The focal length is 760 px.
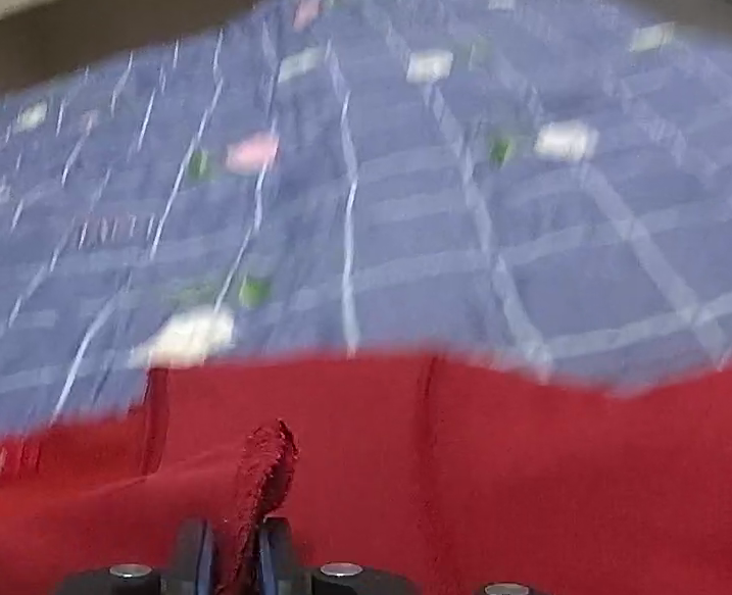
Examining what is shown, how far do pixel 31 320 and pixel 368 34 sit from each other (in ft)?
1.784

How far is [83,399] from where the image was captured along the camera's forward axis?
0.319 meters

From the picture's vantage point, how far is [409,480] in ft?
0.693

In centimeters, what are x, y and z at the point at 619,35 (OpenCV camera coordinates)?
(23.2, -23.4, 63.1)

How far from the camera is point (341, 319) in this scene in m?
0.322

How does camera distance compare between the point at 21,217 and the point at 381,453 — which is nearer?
the point at 381,453

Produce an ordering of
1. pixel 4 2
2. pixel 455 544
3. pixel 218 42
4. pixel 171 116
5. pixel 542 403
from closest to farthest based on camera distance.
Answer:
pixel 455 544 < pixel 542 403 < pixel 171 116 < pixel 218 42 < pixel 4 2

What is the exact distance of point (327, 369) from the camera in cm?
27.1

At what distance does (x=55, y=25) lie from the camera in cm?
155.3

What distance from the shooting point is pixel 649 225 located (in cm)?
34.4

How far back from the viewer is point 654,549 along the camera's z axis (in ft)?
0.556

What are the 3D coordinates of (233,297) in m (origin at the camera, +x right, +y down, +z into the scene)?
(-0.065, 0.000, 0.375)

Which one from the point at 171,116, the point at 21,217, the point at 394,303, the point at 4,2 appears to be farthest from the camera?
the point at 4,2

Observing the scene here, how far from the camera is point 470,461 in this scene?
209mm

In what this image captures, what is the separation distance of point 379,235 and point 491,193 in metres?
0.068

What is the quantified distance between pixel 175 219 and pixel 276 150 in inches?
4.29

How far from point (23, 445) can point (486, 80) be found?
17.79 inches

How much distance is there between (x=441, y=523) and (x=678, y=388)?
8.4 centimetres

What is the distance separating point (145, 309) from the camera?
384 millimetres

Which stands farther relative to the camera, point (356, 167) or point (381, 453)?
point (356, 167)

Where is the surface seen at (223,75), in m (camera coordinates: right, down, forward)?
(-0.154, -0.252, 0.824)

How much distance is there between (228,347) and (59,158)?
453mm

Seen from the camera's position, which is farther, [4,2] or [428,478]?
[4,2]
